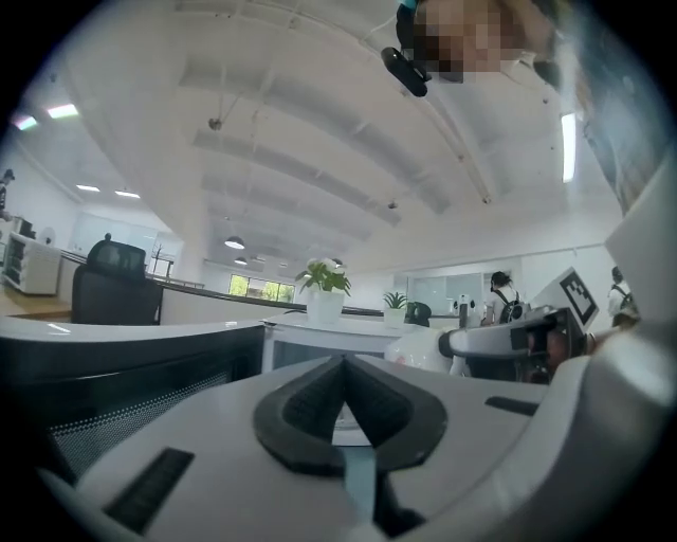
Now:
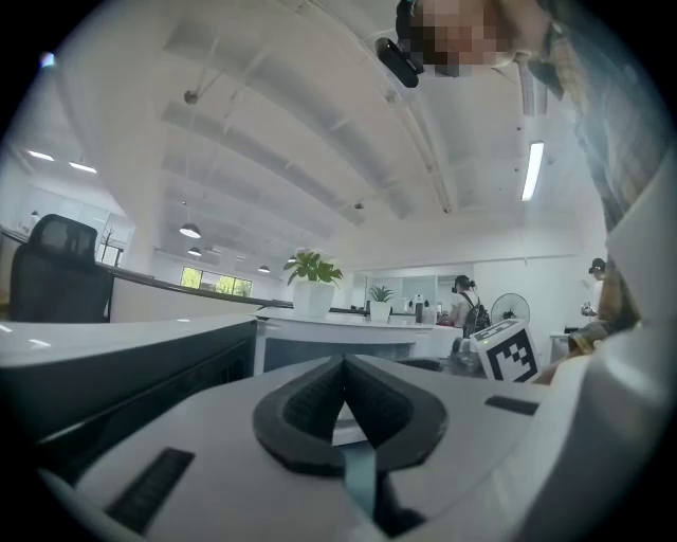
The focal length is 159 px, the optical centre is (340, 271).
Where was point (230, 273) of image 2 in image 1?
[274, 279]
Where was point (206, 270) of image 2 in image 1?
[253, 277]
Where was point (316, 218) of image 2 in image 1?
[352, 222]
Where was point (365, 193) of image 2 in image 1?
[398, 191]
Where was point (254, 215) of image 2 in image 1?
[292, 224]
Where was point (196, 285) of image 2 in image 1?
[244, 290]
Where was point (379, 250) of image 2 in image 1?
[418, 249]
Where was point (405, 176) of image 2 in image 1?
[437, 169]
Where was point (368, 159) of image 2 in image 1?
[396, 156]
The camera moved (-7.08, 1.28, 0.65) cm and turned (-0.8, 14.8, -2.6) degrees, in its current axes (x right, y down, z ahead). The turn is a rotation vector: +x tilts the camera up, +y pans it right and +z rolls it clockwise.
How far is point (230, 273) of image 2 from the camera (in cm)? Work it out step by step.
Match in image 1: (274, 279)
Lens distortion: too large to triangulate
Estimated depth ~ 492.5 cm
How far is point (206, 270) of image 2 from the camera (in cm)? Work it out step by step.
Match in image 1: (253, 277)
Lens distortion: too large to triangulate
Estimated depth ~ 453.0 cm
